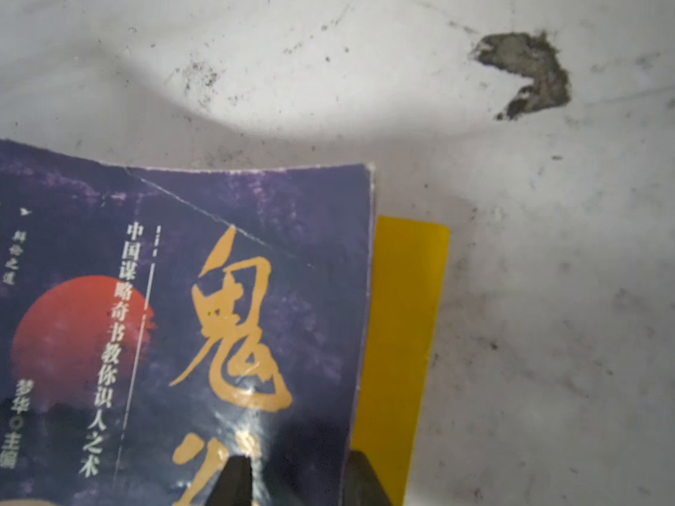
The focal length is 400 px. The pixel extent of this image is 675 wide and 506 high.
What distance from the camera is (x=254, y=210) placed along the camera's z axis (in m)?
0.11

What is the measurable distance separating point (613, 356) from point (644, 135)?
5.9cm

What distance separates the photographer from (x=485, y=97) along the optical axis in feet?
0.44

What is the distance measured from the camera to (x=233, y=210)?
107 mm

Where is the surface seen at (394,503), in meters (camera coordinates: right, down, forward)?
(0.016, 0.068, 0.118)

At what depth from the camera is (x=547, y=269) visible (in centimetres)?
12.4

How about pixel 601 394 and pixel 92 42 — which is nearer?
pixel 601 394

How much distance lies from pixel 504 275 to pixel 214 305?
0.09m

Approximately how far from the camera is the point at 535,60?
13.2 centimetres

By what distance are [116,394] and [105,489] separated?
21 millimetres

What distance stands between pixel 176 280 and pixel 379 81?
9.5 centimetres

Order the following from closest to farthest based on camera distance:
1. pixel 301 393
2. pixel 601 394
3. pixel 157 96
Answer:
pixel 301 393 → pixel 601 394 → pixel 157 96

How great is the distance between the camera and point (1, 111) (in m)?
0.19

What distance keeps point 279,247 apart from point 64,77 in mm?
168

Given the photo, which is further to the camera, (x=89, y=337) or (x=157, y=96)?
(x=157, y=96)

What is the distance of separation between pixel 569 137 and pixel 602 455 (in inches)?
3.29

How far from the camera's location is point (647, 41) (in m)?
0.13

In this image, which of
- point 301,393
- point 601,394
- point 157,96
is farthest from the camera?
point 157,96

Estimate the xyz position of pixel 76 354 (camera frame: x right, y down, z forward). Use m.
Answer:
(-0.071, 0.026, 0.100)

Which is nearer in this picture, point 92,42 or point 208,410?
point 208,410

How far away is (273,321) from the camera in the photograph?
0.10m

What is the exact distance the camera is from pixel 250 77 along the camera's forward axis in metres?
0.16

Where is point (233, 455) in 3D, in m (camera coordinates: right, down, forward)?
(-0.026, 0.045, 0.093)
